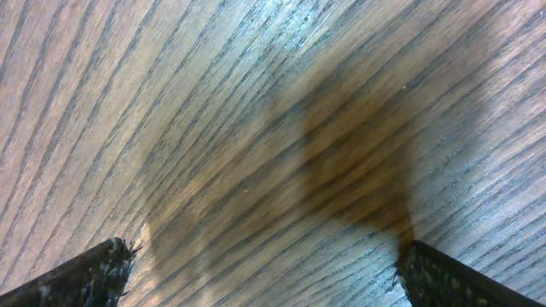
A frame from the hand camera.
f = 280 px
> The spot at (86, 156) closer than the spot at (316, 56)?
No.
> Is the spot at (413, 259) at less than 0.052 m from the camera?
No.
> Determine the distance from the spot at (408, 261) to the spot at (413, 259). Answer in m. Number only.
0.004
